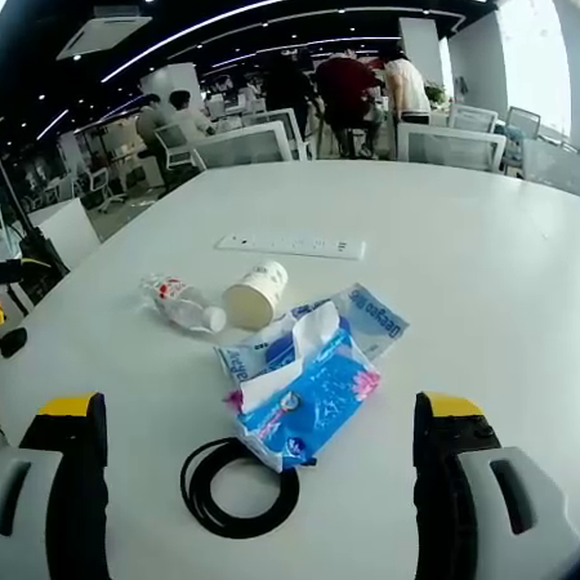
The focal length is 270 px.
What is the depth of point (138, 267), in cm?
60.3
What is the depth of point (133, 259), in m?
0.641
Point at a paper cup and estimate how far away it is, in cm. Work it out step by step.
Position in the image: (251, 299)
Endpoints: (244, 278), (274, 315)
Apparent span = √((274 − 244)² + (315 − 278)²) = 48 px
True span ≈ 6.3 cm
Distance = focal length × true span / apparent span = 270 × 6.3 / 48 = 35.4 cm
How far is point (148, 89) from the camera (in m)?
4.105
